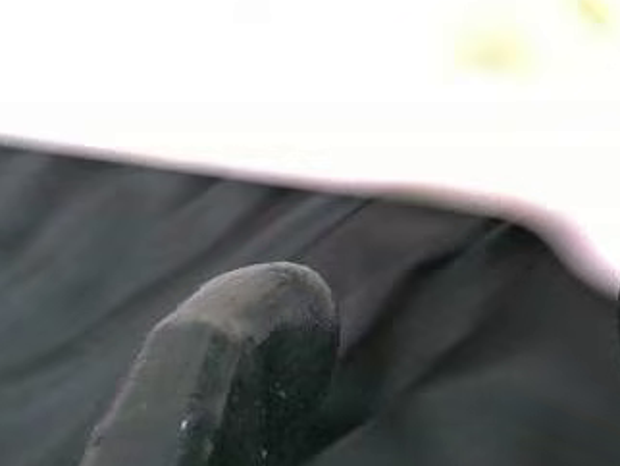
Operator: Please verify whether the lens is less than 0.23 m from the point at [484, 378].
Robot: yes
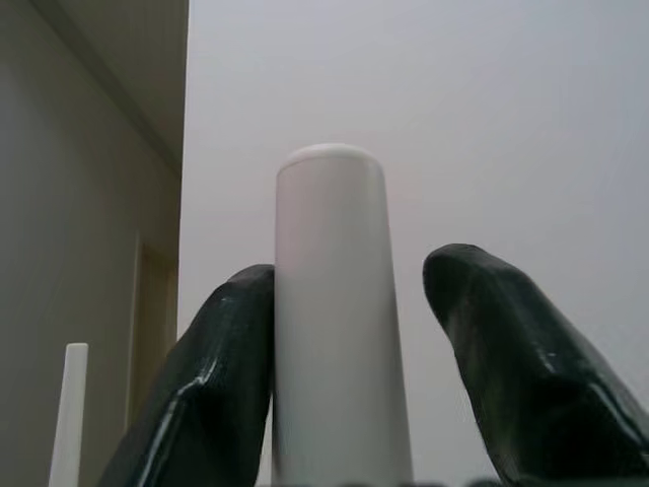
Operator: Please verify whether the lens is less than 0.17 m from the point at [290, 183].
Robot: yes
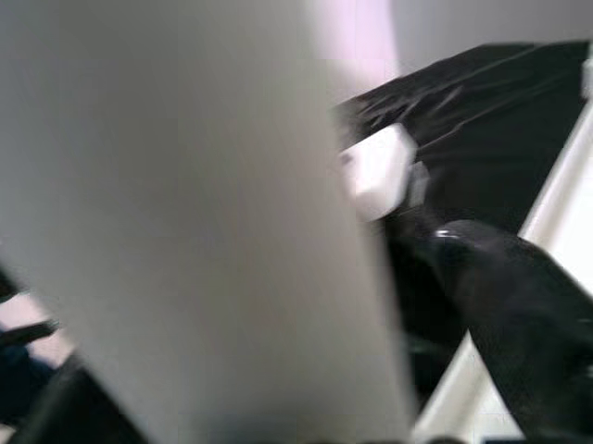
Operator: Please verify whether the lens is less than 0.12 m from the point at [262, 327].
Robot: yes
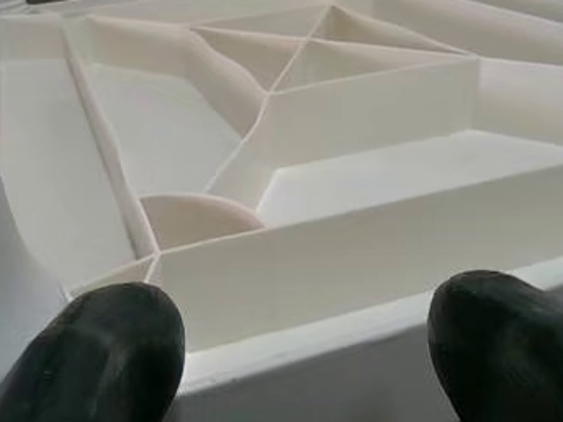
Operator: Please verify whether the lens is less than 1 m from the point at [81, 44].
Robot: yes
